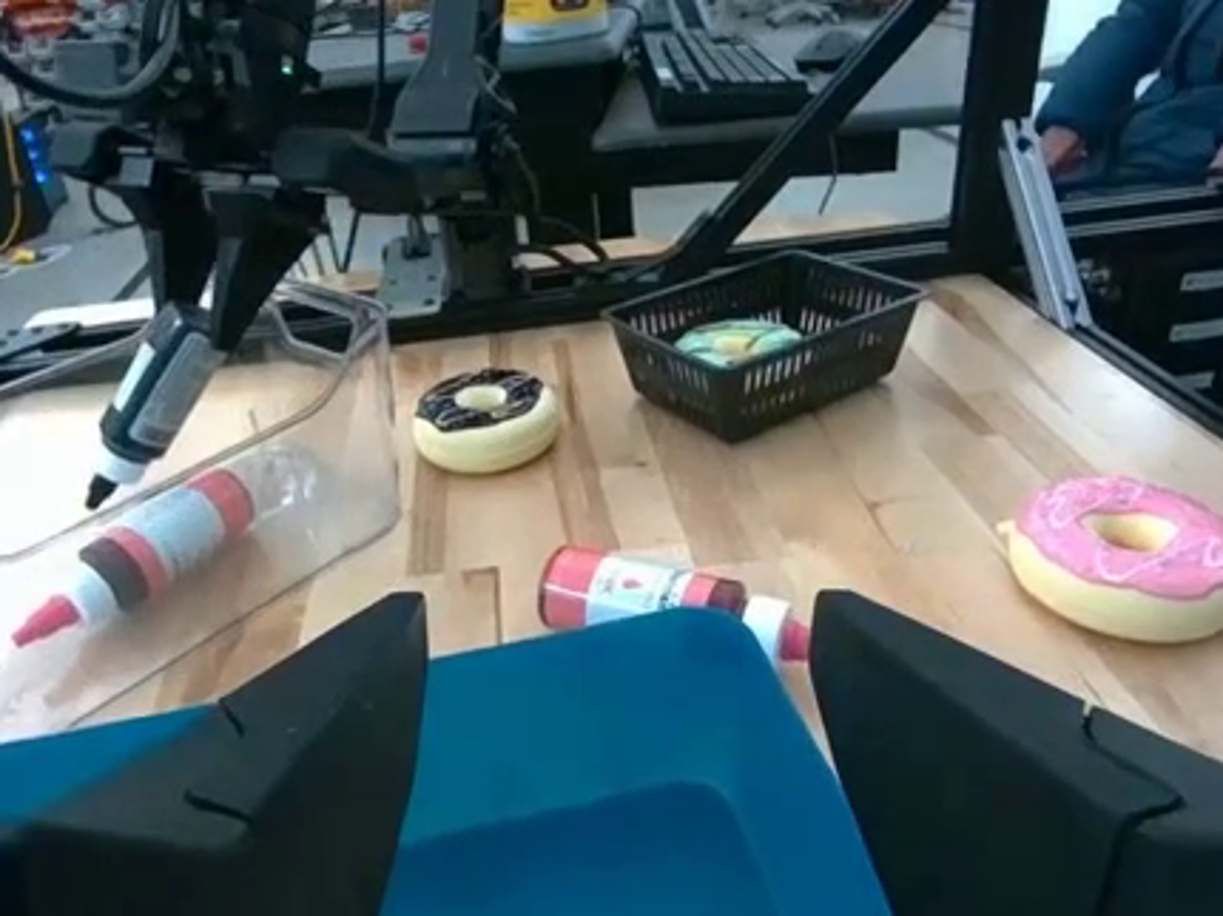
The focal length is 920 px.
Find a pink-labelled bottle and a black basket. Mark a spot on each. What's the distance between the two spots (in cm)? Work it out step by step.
Pink-labelled bottle: pixel (598, 587), depth ≈ 35.8 cm
Black basket: pixel (857, 337), depth ≈ 50.6 cm
Gap across the image ≈ 19.2 cm
Depth gap = 50.6 − 35.8 = 14.8 cm
Straight-line distance = √(gap across the image² + depth gap²) = √(19.2² + 14.8²) = 24.2 cm
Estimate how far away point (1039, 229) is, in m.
0.60
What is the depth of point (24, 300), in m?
3.68
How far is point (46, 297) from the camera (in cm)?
368.4
